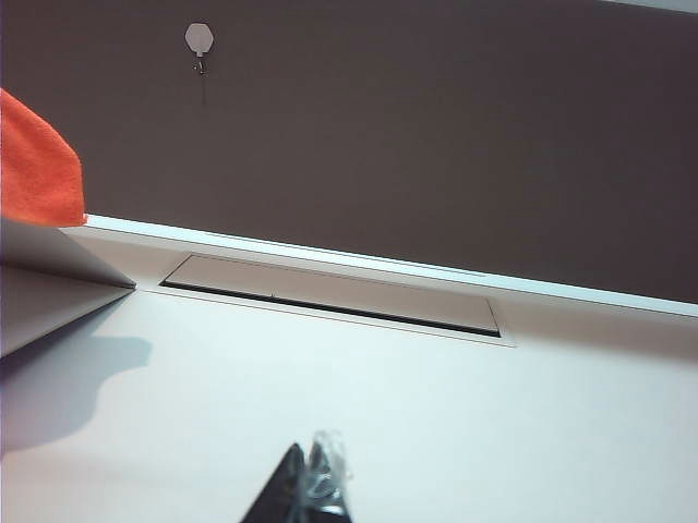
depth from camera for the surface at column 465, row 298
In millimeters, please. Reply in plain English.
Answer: The surface at column 465, row 298 is at a depth of 607mm.
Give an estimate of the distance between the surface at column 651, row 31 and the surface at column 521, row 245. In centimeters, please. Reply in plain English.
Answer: The distance separating the surface at column 651, row 31 and the surface at column 521, row 245 is roughly 26.5cm.
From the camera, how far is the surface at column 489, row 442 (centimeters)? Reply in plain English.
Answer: The estimated depth of the surface at column 489, row 442 from the camera is 37.2cm.
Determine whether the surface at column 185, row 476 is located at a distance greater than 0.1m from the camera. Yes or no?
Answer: yes
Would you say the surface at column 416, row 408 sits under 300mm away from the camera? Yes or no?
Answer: no
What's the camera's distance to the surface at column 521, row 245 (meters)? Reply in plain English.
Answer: Seen from the camera, the surface at column 521, row 245 lies at a depth of 0.620m.
